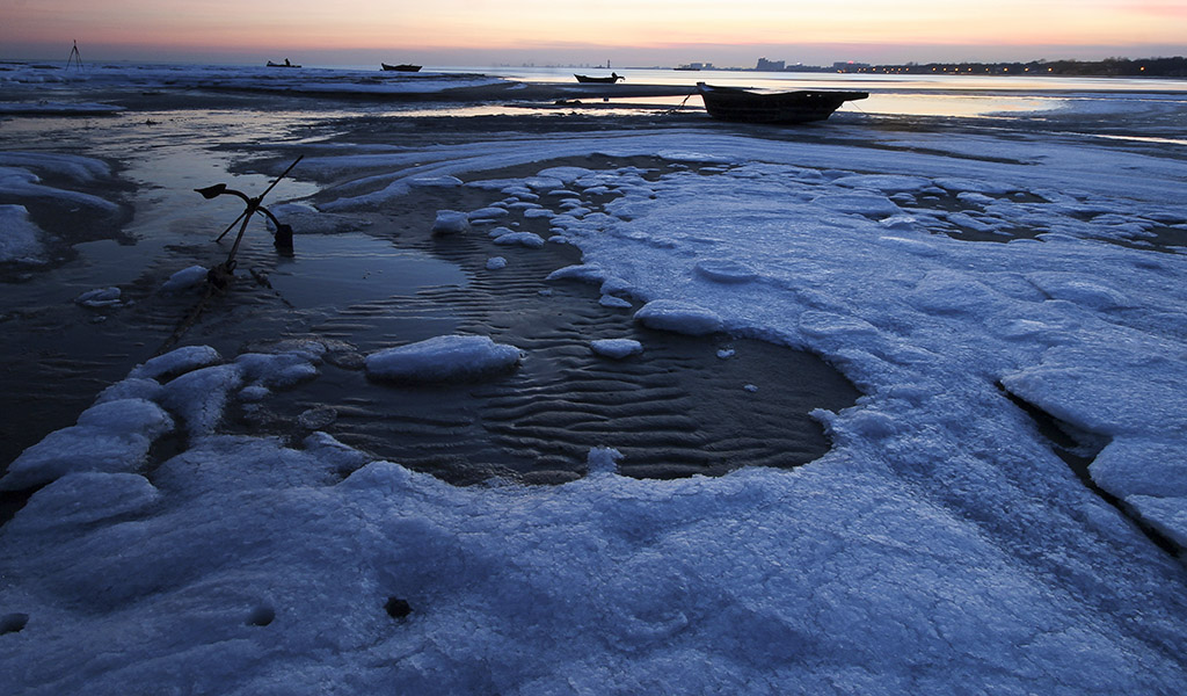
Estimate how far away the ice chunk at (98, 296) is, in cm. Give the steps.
Edge pixels: (76, 300), (121, 295)
Physical size ≈ 30.8 cm
Apparent size = √((121 − 76)² + (300 − 295)²) = 45 px
Focal length ≈ 600 px
Depth = focal length × physical size / apparent size = 600 × 30.8 / 45 = 410.7 cm
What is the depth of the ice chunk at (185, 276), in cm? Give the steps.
Edge pixels: (162, 285), (208, 272)
Physical size ≈ 34.2 cm
Apparent size = √((208 − 162)² + (285 − 272)²) = 48 px
Depth = focal length × physical size / apparent size = 600 × 34.2 / 48 = 427.5 cm
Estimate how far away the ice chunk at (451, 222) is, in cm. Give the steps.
Edge pixels: (432, 225), (470, 225)
Physical size ≈ 37.3 cm
Apparent size = 470 − 432 = 38 px
Depth = focal length × physical size / apparent size = 600 × 37.3 / 38 = 588.9 cm
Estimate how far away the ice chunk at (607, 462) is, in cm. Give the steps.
Edge pixels: (586, 458), (623, 458)
Physical size ≈ 15.9 cm
Apparent size = 623 − 586 = 37 px
Depth = focal length × physical size / apparent size = 600 × 15.9 / 37 = 257.8 cm
